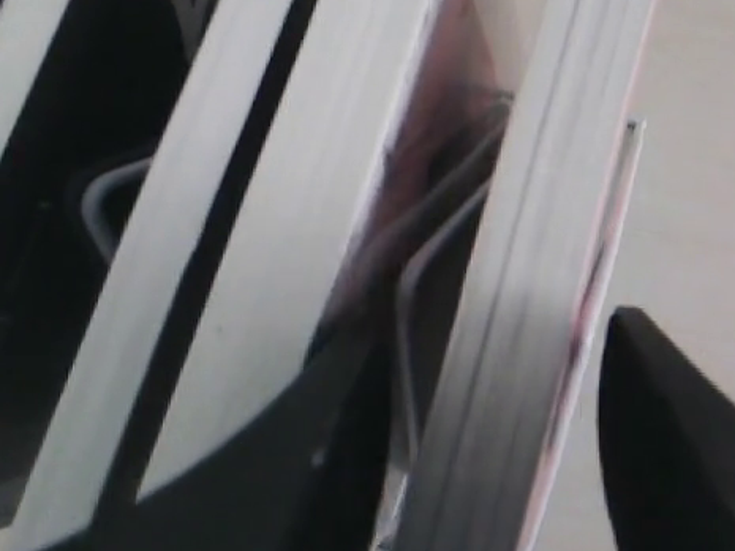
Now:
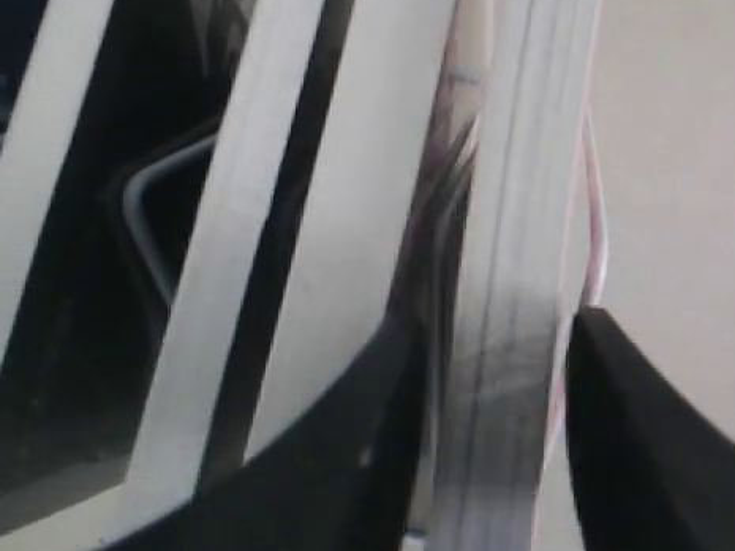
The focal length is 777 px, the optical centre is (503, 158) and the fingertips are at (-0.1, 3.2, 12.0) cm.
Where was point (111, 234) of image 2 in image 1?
[65, 239]
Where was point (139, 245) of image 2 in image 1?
[100, 251]
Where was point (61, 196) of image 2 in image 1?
[3, 194]
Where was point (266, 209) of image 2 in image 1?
[206, 210]
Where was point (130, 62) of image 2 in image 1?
[90, 68]
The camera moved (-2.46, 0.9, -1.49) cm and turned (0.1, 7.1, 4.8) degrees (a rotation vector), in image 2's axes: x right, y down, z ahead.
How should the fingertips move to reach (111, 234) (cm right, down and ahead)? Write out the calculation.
In image 1: (65, 239)
Lens distortion: small
Without the rotation = (65, 239) rotated by (-0.1, -7.1, -4.8) degrees = (-63, 291)
Disparity in x = -63 - 111 = -174 px
Pixels from centre = -63 - 503 = -566 px
Depth = (focal length * move right - pixels from centre * move ahead) / disparity = (777 * (-2.46) - (-566) * (-1.49)) / (-174) = (-1911.42 - 843.34) / (-174) = -2754.76 / (-174) = 15.8 cm
Right of the camera = (x - centre x) * depth / focal length = (111 - 503) * 15.8 / 777 = -8.0 cm
Down from the camera = (y - centre y) * depth / focal length = (234 - 158) * 15.8 / 777 = 1.5 cm
Offset = (right, down, depth) - fingertips = (-8.0, 1.5, 15.8) - (-0.1, 3.2, 12.0) = (-7.9, -1.7, 3.8) cm
Between the fingers? no
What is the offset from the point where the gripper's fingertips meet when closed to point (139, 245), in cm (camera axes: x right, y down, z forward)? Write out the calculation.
In image 1: (100, 251)
Lens distortion: small
Without the rotation = (100, 251) rotated by (-0.1, -7.1, -4.8) degrees = (-21, 300)
Disparity in x = -21 - 139 = -160 px
Pixels from centre = -21 - 503 = -524 px
Depth = (focal length * move right - pixels from centre * move ahead) / disparity = (777 * (-2.46) - (-524) * (-1.49)) / (-160) = (-1911.42 - 780.76) / (-160) = -2692.18 / (-160) = 16.8 cm
Right of the camera = (x - centre x) * depth / focal length = (139 - 503) * 16.8 / 777 = -7.9 cm
Down from the camera = (y - centre y) * depth / focal length = (245 - 158) * 16.8 / 777 = 1.9 cm
Offset = (right, down, depth) - fingertips = (-7.9, 1.9, 16.8) - (-0.1, 3.2, 12.0) = (-7.8, -1.3, 4.8) cm
Between the fingers? no
